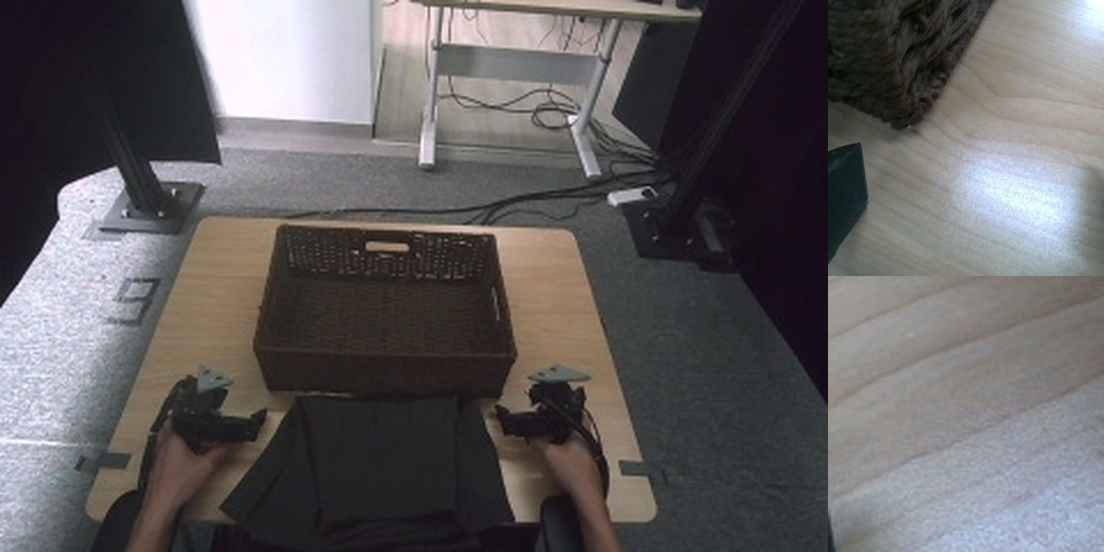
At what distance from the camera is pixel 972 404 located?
113 mm

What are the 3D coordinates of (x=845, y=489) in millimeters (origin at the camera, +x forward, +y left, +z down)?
(109, 21, 14)

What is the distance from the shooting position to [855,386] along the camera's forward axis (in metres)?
0.119

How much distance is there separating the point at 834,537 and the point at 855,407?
2.6 cm

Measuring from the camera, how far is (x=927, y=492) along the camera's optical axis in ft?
0.349

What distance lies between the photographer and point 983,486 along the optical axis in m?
0.105

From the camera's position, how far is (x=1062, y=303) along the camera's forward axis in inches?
4.73

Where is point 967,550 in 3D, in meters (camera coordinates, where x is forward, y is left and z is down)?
(0.100, 0.000, 0.024)

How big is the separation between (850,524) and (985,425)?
0.098 ft

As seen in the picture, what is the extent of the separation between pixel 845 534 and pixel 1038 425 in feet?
0.130

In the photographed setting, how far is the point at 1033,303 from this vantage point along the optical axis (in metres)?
0.121

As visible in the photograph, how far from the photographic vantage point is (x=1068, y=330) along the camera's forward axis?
0.384 feet

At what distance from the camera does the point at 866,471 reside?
0.110 meters

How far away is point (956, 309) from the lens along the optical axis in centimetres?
12.4

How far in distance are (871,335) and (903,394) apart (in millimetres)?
16

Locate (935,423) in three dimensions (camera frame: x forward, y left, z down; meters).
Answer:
(0.112, 0.005, 0.002)

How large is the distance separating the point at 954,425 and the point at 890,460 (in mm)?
13
